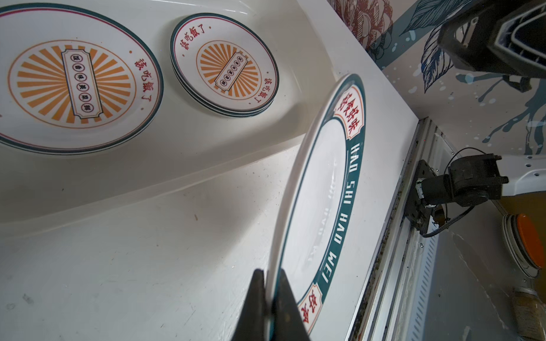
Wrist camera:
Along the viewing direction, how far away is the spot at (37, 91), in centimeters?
20.5
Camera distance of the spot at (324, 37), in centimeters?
53.2
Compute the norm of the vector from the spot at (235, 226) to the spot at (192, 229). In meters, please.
0.057
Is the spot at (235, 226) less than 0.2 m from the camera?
no
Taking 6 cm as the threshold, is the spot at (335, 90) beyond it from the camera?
yes
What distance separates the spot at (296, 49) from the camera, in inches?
14.8
